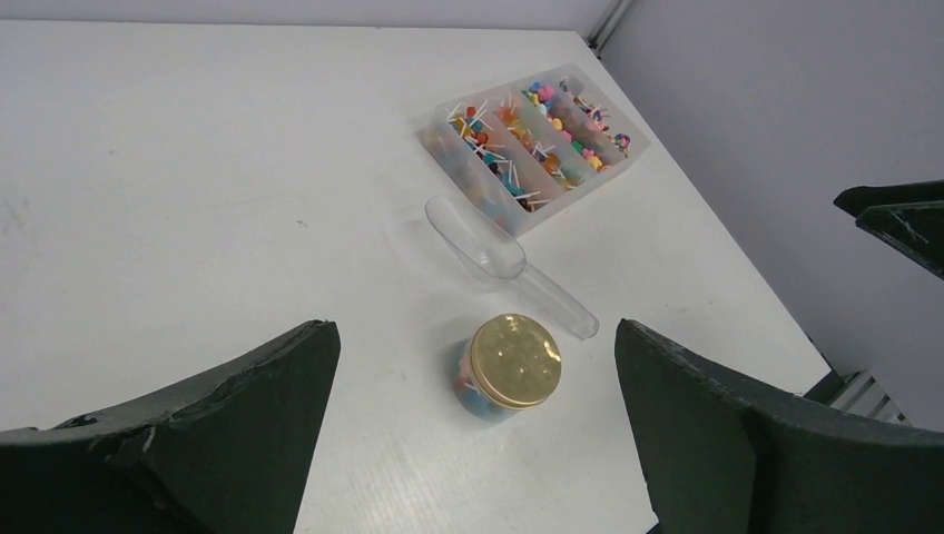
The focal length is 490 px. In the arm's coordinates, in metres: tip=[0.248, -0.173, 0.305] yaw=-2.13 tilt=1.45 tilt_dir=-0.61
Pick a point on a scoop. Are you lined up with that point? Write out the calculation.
Scoop: pixel (483, 245)
Going straight down, the gripper lands at: (331, 475)
Gap right in the image ≈ 0.127 m
Gap up in the image ≈ 0.255 m
Image right, in the arm's axes = (cos(yaw), sin(yaw)) = (cos(-2.13), sin(-2.13)) = (-0.531, -0.848)
Image up, in the arm's axes = (-sin(yaw), cos(yaw)) = (0.848, -0.531)
Move = gap right × image right + gap up × image up = 0.127 × (-0.531, -0.848) + 0.255 × (0.848, -0.531) = (0.149, -0.243) m
New position = tip + move = (0.248, -0.173) + (0.149, -0.243) = (0.397, -0.416) m
Length of the move = √(0.149² + (-0.243)²) = 0.285 m
Lined up (within 0.02 m)? 0.285 ≥ 0.02, so no
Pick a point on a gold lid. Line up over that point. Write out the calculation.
Gold lid: pixel (512, 350)
Going straight down, the gripper lands at: (331, 475)
Gap right in the image ≈ 0.127 m
Gap up in the image ≈ 0.101 m
Image right, in the arm's axes = (cos(yaw), sin(yaw)) = (cos(-2.13), sin(-2.13)) = (-0.531, -0.848)
Image up, in the arm's axes = (-sin(yaw), cos(yaw)) = (0.848, -0.531)
Move = gap right × image right + gap up × image up = 0.127 × (-0.531, -0.848) + 0.101 × (0.848, -0.531) = (0.018, -0.161) m
New position = tip + move = (0.248, -0.173) + (0.018, -0.161) = (0.266, -0.334) m
Length of the move = √(0.018² + (-0.161)²) = 0.162 m
Lined up already (within 0.02 m)? 0.162 ≥ 0.02, so no
